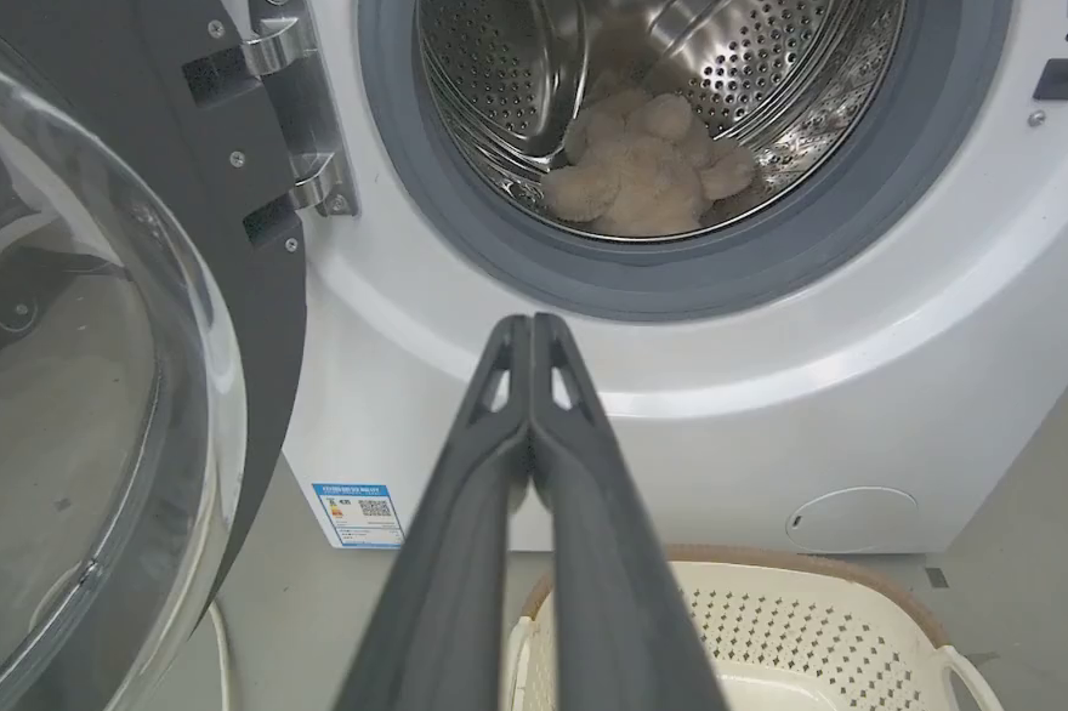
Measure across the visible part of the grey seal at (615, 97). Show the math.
Real size ≈ 33.4 cm
Edge pixels: (368, 97), (984, 97)
Size in the image = 984 - 368 = 616 px
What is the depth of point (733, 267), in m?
0.408
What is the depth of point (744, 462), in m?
0.478
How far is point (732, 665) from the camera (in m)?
0.499
